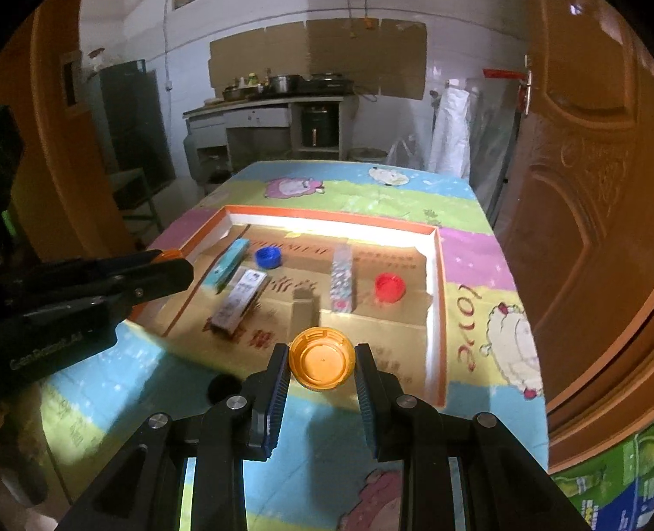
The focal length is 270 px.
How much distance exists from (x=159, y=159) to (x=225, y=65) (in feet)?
3.982

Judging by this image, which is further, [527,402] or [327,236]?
[327,236]

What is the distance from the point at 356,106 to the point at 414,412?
203.7 centimetres

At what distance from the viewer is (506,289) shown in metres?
0.271

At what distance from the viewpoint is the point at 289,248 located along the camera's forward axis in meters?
0.330

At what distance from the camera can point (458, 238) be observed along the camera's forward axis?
351mm

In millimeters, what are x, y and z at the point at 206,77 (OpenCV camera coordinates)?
(-1083, -1737, 1801)

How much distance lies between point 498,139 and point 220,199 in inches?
56.13

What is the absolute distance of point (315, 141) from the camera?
1629 millimetres

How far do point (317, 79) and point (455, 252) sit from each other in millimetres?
1493

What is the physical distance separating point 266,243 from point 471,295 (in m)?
0.260

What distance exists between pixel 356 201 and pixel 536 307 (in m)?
0.579

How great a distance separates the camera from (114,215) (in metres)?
0.290

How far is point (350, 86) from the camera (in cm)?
139.5

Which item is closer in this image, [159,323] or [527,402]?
[527,402]

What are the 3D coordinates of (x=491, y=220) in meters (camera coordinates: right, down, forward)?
(0.774, -0.225, 1.073)

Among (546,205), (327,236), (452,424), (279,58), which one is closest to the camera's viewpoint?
(452,424)

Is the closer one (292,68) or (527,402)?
(527,402)

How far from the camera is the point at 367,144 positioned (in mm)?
1909

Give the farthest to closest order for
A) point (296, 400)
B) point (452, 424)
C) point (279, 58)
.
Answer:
point (279, 58), point (296, 400), point (452, 424)

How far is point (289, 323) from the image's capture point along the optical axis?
9.42 inches

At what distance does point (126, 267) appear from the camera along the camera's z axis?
0.130 m

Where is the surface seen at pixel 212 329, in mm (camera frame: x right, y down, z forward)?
(-110, 61, 235)
